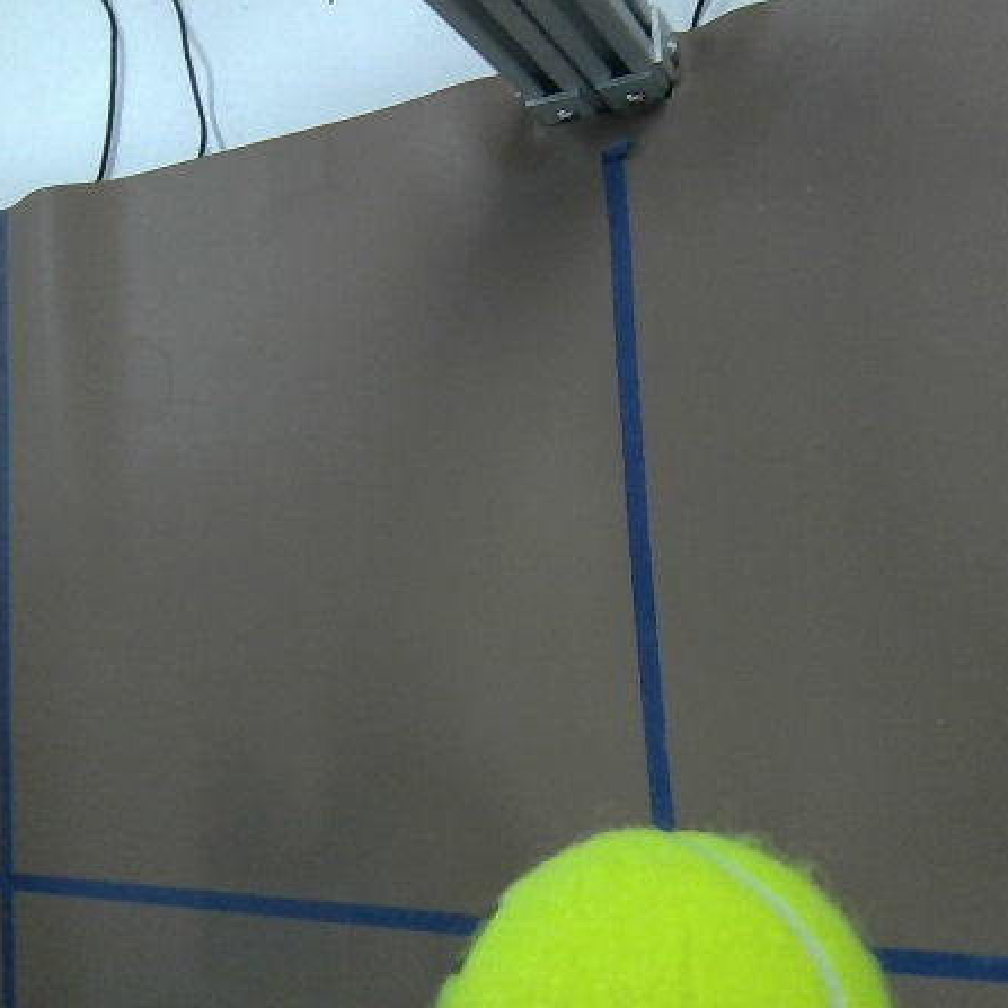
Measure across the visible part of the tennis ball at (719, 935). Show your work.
Real span ≈ 5.3 cm
Edge pixels: (474, 935), (858, 935)
Span in the image = 858 − 474 = 384 px
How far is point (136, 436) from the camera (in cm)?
57.7
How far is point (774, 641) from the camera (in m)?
0.433
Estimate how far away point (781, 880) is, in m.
0.146
